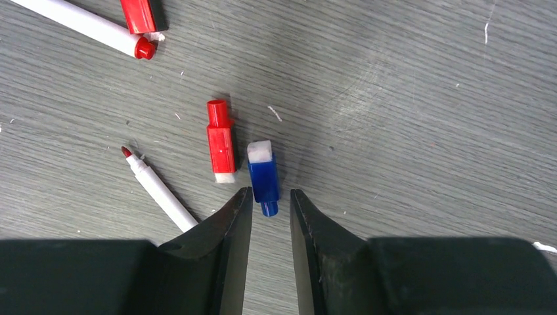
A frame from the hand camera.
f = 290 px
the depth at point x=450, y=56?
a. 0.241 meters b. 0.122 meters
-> b
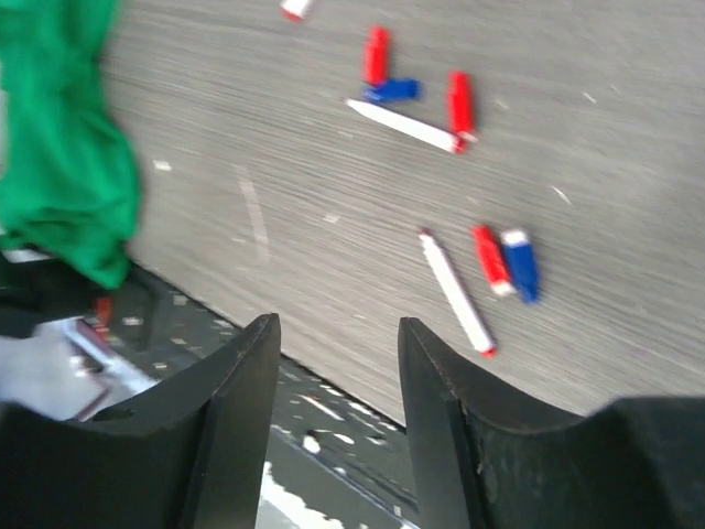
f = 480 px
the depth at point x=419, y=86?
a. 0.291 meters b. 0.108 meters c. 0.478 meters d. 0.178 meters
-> a
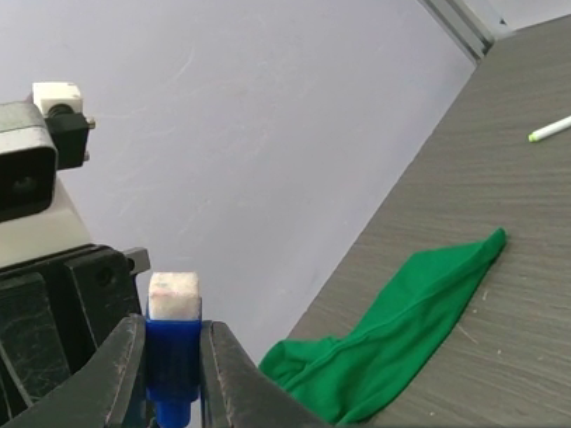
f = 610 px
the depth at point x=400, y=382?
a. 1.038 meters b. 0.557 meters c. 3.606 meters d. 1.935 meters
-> b
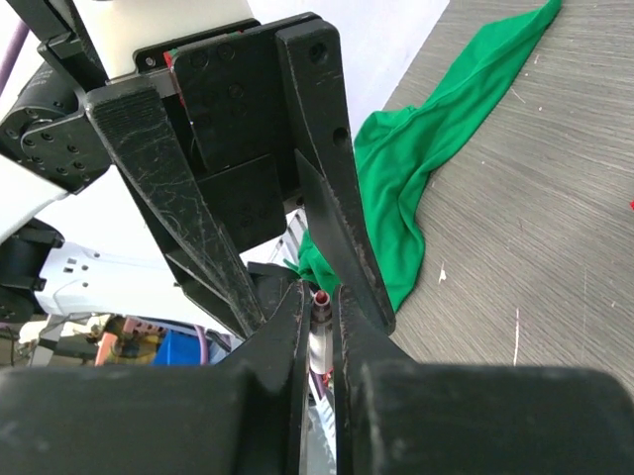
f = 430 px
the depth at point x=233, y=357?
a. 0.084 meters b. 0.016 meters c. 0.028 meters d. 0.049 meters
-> a
